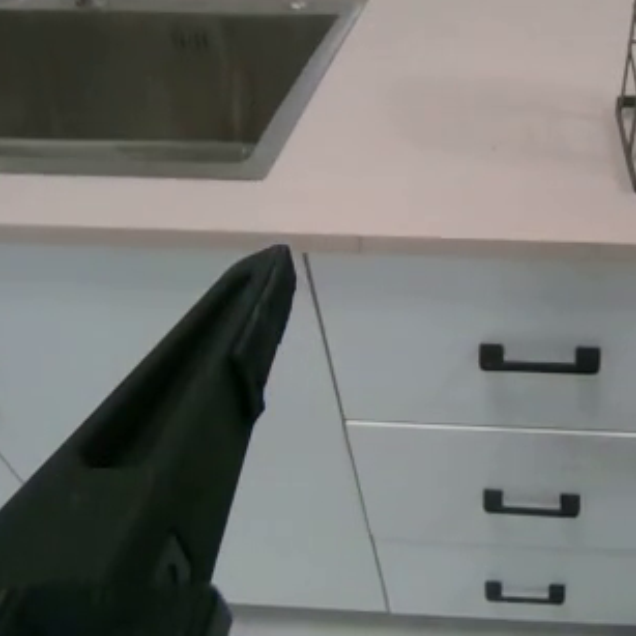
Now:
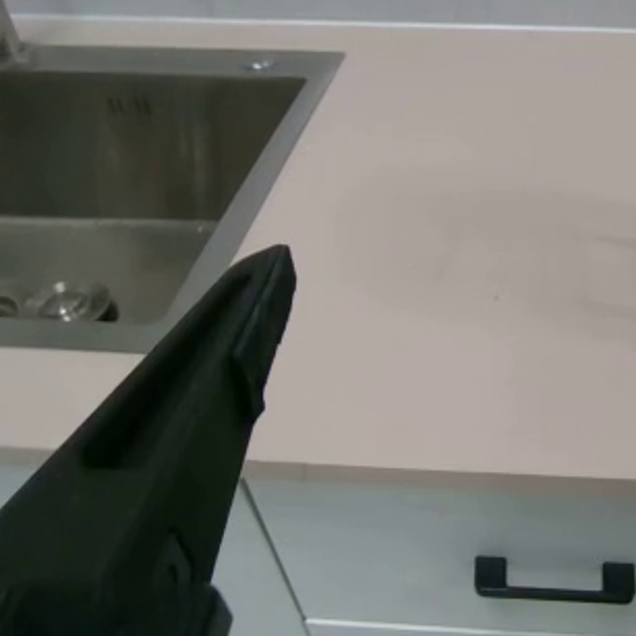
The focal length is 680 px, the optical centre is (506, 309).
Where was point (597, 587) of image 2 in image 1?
[572, 361]
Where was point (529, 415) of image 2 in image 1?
[518, 210]
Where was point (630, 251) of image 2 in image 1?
[594, 122]
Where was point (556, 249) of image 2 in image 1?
[539, 120]
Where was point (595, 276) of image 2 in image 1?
[569, 136]
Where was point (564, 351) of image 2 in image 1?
[544, 177]
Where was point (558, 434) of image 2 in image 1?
[539, 220]
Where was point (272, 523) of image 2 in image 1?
[327, 305]
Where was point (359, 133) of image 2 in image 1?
[383, 51]
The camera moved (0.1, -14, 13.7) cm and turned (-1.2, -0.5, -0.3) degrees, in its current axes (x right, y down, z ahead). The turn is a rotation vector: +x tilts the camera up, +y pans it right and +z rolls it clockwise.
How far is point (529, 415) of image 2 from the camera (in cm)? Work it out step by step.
In image 1: (518, 210)
Lens distortion: small
Without the rotation = (518, 210) rotated by (1.2, 0.5, 0.3) degrees = (525, 195)
Parallax in y = 195 - 415 = -220 px
Pixels from centre = 195 - 309 = -114 px
Depth = (focal length * move down - pixels from centre * move ahead) / parallax = (680 * (-14) - (-114) * 13.7) / (-220) = (-9520 - (-1561.8)) / (-220) = -7958.2 / (-220) = 36.2 cm
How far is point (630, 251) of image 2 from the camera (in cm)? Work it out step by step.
In image 1: (594, 122)
Lens distortion: small
Without the rotation = (594, 122) rotated by (1.2, 0.5, 0.3) degrees = (602, 107)
Parallax in y = 107 - 251 = -144 px
Pixels from centre = 107 - 309 = -202 px
Depth = (focal length * move down - pixels from centre * move ahead) / parallax = (680 * (-14) - (-202) * 13.7) / (-144) = (-9520 - (-2767.4)) / (-144) = -6752.6 / (-144) = 46.9 cm
